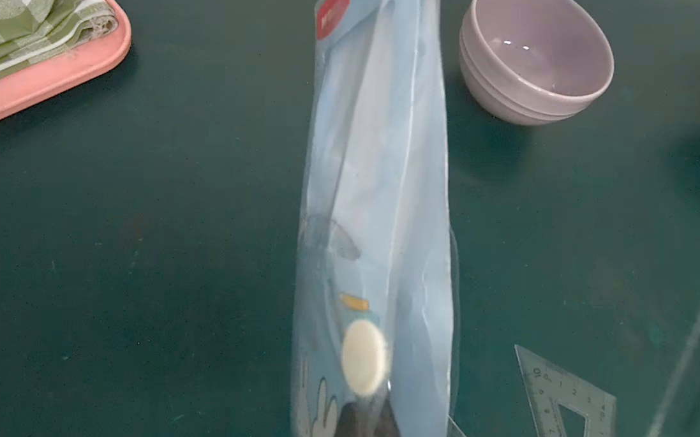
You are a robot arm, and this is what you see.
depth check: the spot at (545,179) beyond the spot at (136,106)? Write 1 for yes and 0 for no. 1
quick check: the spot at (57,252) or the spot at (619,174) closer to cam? In this photo, of the spot at (57,252) and the spot at (619,174), the one closer to the camera is the spot at (57,252).
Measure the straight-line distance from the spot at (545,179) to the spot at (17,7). Between the spot at (545,179) and the spot at (17,7), the distance is 37.7 cm.
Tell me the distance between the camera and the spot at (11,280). The depth at the spot at (11,280) is 21.8 cm.
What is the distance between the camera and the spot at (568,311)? Measured from the camera, the spot at (568,311) is 28.1 cm away.
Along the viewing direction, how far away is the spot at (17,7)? From the lens, the spot at (17,7) is about 27.0 cm away.
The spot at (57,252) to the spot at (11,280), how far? In the real scene, the spot at (57,252) and the spot at (11,280) are separated by 2.2 cm, point to point.
